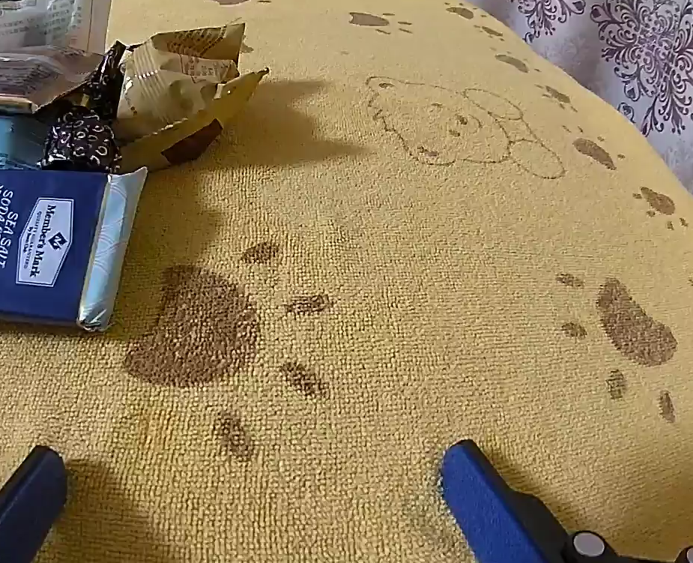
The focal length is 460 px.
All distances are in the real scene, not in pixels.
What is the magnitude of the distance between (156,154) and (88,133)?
0.032m

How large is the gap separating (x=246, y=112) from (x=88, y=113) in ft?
0.286

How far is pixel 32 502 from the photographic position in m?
0.072

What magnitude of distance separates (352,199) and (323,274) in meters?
0.043

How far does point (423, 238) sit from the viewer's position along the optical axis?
172mm

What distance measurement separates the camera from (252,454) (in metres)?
0.109

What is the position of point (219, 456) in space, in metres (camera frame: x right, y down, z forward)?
(-0.031, 0.044, 0.107)

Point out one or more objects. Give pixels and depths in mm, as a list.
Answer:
- dark patterned packet (82, 145): 139 mm
- tan wrapper (183, 70): 158 mm
- brown foil packet (10, 85): 137 mm
- white paper-like bag (33, 14): 161 mm

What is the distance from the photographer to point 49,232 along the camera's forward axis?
12.0 cm

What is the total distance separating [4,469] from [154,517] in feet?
0.150

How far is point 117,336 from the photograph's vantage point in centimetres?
12.5

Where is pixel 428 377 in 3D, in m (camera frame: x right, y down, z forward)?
(0.025, 0.027, 0.132)

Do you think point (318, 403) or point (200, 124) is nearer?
point (318, 403)

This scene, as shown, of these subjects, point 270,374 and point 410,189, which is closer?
point 270,374

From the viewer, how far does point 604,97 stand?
0.439 metres

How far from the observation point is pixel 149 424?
4.29 inches

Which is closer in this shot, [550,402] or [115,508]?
[115,508]

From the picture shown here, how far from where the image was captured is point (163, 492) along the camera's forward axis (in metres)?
0.098
